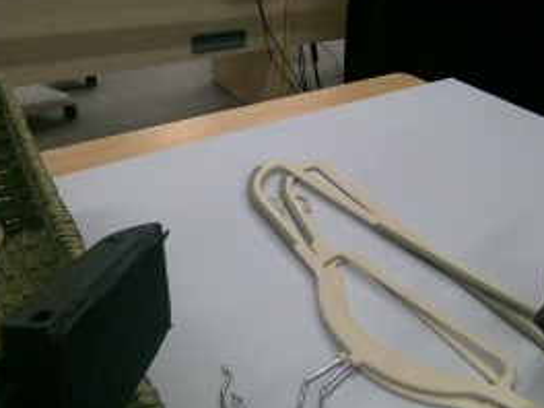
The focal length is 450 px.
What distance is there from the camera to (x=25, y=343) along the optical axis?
0.208 ft

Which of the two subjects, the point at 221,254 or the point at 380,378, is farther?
the point at 221,254

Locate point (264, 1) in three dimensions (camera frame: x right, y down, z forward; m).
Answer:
(-0.021, -0.718, 1.612)

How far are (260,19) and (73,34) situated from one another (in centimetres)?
63.1

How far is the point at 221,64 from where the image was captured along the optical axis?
213.9 centimetres

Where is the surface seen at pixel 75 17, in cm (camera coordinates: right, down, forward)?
(-55.6, -53.0, 134.0)

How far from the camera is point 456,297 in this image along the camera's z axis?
0.322m

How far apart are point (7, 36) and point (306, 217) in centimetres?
124.2

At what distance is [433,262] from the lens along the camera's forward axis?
350 mm

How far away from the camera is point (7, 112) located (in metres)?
0.291

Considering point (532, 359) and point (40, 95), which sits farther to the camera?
point (40, 95)

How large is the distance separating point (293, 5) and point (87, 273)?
177.3 cm

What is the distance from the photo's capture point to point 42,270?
328 mm

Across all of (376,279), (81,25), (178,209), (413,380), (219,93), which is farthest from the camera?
(219,93)

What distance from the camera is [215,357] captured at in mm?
278

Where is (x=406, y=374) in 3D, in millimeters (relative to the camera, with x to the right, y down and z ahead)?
(83, 104, 264)

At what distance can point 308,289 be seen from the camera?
32.6 cm

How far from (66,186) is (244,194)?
0.161 m

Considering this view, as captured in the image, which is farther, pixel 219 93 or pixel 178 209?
pixel 219 93

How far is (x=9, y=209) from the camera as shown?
35.8 cm

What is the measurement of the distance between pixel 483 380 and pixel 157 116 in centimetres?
181.4

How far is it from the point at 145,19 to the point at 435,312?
4.611ft

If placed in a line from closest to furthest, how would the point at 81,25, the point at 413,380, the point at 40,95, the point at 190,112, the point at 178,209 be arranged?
the point at 413,380 < the point at 178,209 < the point at 81,25 < the point at 40,95 < the point at 190,112
